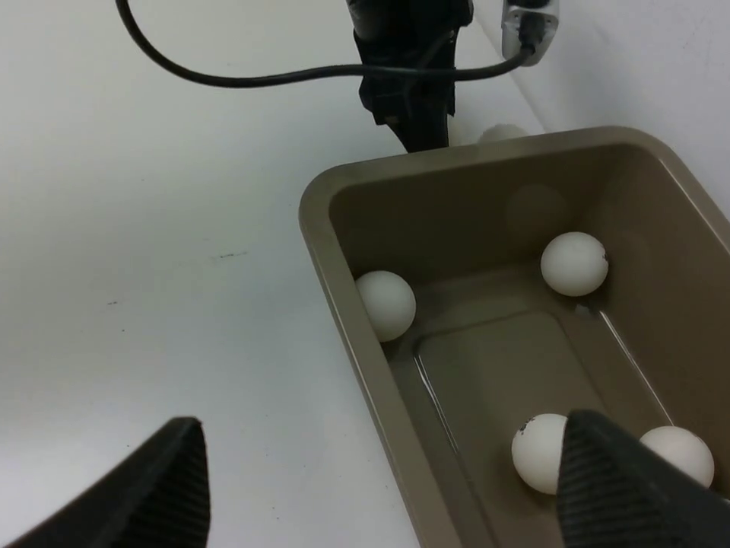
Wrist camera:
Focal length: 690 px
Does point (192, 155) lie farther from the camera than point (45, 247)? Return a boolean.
True
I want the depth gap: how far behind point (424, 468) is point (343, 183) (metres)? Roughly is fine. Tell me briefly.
About 0.08 m.
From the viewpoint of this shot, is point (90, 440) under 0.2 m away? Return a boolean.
False
